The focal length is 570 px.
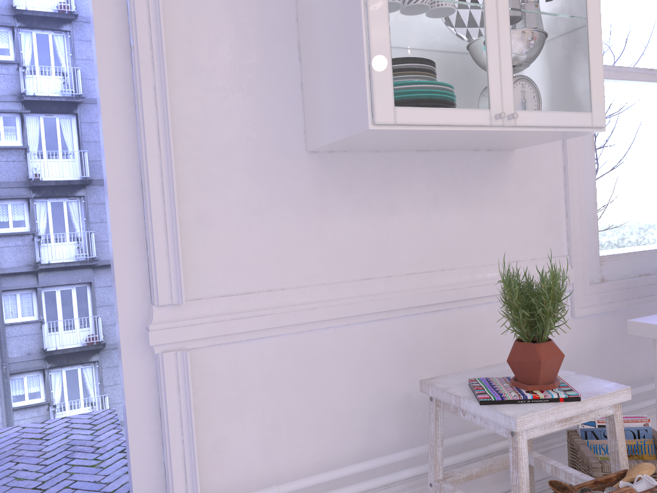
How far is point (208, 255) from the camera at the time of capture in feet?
5.25

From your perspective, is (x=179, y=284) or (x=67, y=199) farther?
(x=67, y=199)

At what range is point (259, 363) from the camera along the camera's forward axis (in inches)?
65.6

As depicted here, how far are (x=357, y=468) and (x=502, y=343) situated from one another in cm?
71

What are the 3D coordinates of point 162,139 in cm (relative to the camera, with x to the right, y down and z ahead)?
(-44, -28, 152)

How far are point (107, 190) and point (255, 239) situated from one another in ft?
1.39

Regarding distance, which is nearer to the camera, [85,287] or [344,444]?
[344,444]

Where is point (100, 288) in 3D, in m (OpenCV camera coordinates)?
(-1.84, 0.34, 4.59)

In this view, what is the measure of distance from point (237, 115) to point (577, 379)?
121cm

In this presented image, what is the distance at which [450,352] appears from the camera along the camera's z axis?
77.2 inches

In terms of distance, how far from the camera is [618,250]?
254 cm

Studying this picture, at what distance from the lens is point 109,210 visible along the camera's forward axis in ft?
5.03

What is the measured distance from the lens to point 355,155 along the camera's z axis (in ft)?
5.89

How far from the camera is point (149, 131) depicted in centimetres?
151

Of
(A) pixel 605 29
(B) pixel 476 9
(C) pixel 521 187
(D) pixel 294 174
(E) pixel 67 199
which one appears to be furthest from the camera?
(E) pixel 67 199

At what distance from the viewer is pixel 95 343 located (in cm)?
458

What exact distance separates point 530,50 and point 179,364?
1.29 metres

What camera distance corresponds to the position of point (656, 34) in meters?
2.62

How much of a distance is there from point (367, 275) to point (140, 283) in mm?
688

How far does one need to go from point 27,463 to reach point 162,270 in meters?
1.72

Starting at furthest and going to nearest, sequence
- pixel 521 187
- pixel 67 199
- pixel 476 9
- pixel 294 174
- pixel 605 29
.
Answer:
pixel 67 199
pixel 605 29
pixel 521 187
pixel 294 174
pixel 476 9

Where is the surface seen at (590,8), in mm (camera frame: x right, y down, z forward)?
(772, -700, 1675)

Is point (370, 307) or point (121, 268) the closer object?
point (121, 268)
